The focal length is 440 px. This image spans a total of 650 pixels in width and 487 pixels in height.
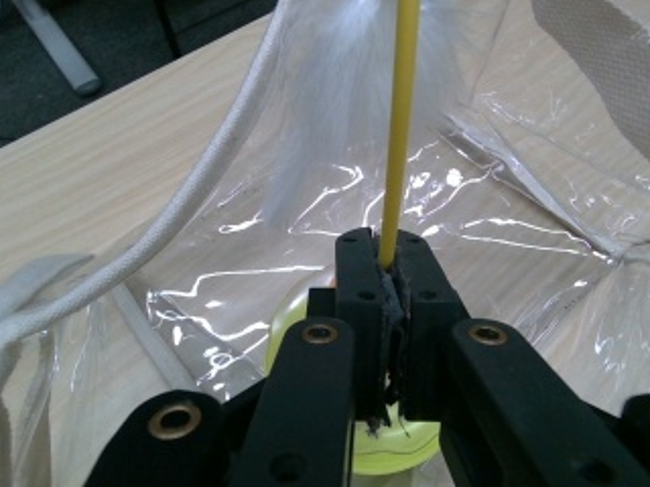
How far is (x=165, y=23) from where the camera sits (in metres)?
1.172

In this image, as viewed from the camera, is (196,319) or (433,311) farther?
(196,319)

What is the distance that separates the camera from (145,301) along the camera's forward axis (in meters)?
0.262

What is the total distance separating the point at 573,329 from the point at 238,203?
21.8cm

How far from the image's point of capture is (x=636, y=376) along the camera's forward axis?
0.236m

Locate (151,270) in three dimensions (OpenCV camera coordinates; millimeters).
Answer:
(-105, 17, 271)

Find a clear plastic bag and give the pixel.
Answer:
[537,252]

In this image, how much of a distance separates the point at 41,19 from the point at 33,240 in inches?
56.18

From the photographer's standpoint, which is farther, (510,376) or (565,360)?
(565,360)

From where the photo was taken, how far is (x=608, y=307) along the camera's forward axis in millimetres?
255

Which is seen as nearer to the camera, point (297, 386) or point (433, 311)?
point (297, 386)

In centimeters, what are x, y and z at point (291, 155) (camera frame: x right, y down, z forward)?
(-2.3, -6.1, 30.5)

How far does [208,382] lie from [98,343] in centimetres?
6.9

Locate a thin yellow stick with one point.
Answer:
(401, 122)

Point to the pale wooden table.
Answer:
(61,191)

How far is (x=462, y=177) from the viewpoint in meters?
0.298

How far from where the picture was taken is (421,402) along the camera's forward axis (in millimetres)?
83

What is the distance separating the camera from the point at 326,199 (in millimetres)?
292

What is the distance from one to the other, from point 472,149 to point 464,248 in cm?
7.6

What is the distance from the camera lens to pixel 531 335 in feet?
0.808
